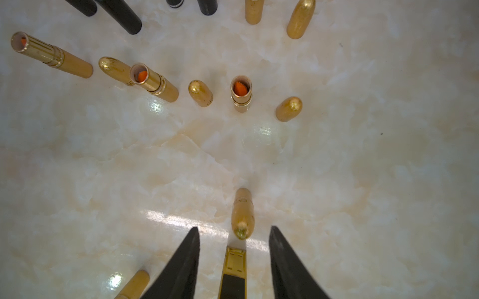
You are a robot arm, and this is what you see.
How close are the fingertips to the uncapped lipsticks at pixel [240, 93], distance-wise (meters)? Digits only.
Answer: 0.096
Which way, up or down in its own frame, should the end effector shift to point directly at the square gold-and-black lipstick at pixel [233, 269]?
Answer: down
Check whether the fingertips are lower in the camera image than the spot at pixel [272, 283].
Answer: no
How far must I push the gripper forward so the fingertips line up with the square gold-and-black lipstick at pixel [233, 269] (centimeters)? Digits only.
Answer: 2.8
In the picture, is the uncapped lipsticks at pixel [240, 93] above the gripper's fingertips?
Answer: yes
